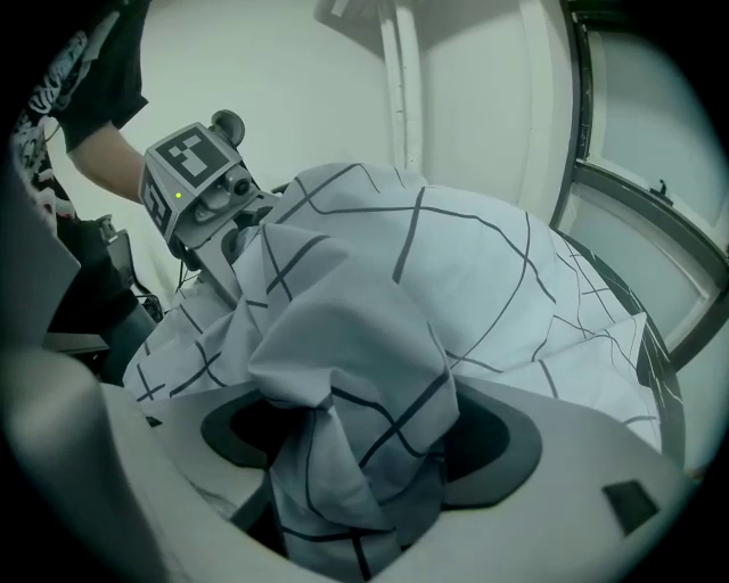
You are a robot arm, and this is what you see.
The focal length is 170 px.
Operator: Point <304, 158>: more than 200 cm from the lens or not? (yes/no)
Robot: no
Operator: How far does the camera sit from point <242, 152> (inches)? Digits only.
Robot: 30.8
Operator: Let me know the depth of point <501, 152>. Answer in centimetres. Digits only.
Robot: 49.6
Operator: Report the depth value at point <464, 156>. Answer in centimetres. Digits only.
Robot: 67.9
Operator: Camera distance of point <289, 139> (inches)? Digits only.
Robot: 33.6
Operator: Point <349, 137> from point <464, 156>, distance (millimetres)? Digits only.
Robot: 774
